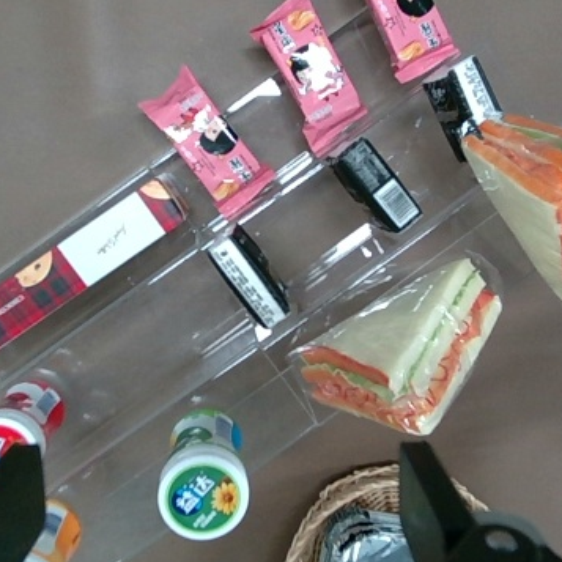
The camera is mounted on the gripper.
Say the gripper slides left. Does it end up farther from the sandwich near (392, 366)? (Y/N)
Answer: Y.
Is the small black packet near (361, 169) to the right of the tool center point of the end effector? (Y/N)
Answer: Y.
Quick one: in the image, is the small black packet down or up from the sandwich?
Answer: up
